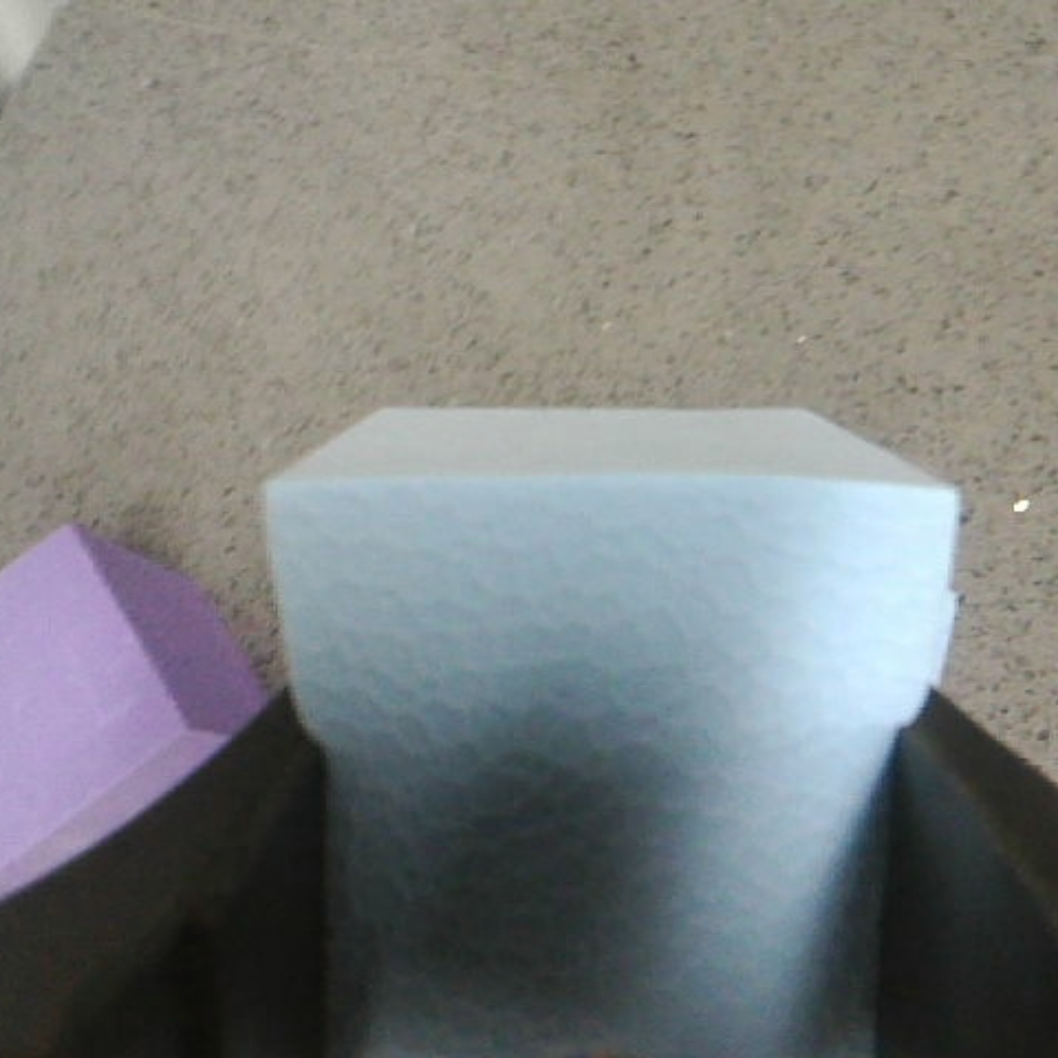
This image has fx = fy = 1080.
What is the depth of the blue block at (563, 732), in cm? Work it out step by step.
Physical size ≈ 5.2 cm
Edges: (309, 732), (898, 732)
Apparent size = 898 - 309 = 589 px
Distance from the camera = focal length * physical size / apparent size = 1080 * 5.2 / 589 = 9.5 cm
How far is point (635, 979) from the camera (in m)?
0.100
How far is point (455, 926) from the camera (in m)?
0.098
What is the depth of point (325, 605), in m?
0.090
